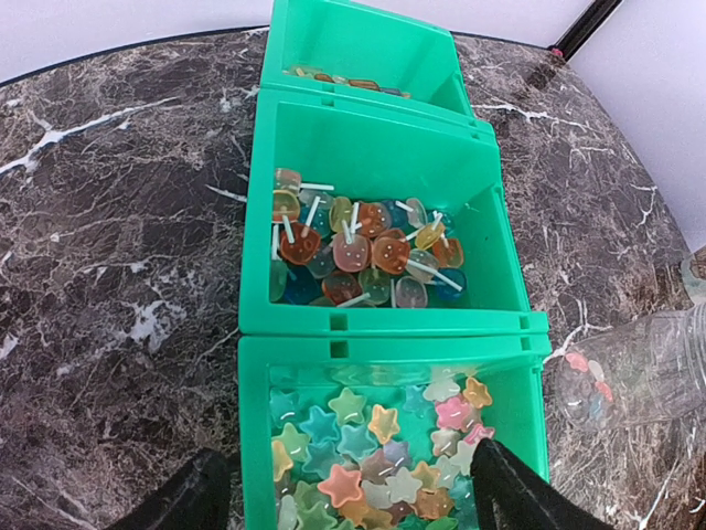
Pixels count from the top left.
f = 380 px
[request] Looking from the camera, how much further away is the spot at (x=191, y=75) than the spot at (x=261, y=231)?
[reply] about 0.121 m
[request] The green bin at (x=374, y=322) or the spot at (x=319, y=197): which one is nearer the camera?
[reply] the green bin at (x=374, y=322)
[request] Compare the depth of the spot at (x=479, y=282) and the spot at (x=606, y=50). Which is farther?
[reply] the spot at (x=606, y=50)
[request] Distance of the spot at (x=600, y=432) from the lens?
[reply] about 0.248 m
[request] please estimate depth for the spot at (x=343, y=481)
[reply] about 0.166 m
